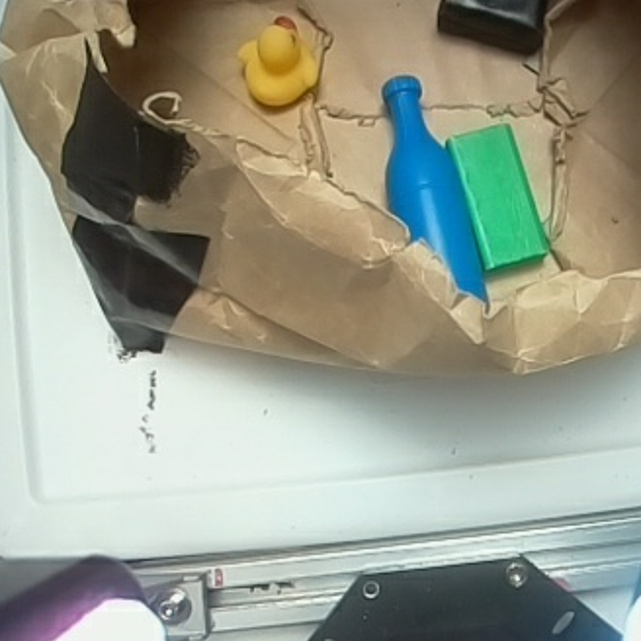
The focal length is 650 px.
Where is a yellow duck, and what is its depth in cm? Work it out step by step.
Pixel: (280, 67)
Edge pixels: (260, 38), (296, 98)
Size in the image = √((296 - 260)² + (98 - 38)²) = 70 px
Actual size ≈ 2.9 cm
Depth = focal length · actual size / size in the image = 650 · 2.9 / 70 = 26.9 cm
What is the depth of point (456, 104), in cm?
29.1
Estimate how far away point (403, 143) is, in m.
0.275
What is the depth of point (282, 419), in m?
0.283
